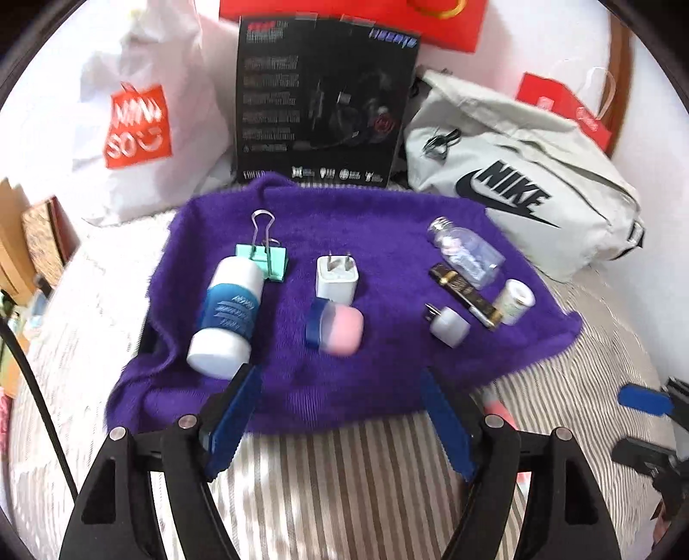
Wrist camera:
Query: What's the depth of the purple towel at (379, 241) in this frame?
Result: Around 0.257 m.
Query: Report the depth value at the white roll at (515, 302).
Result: I'd say 0.189 m.
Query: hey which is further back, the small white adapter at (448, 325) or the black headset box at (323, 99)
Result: That's the black headset box.
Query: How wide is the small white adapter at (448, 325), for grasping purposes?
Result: About 0.023 m, judging by the image.
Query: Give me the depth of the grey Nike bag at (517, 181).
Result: The depth is 0.246 m.
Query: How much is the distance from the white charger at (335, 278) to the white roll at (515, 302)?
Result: It comes to 0.153 m.
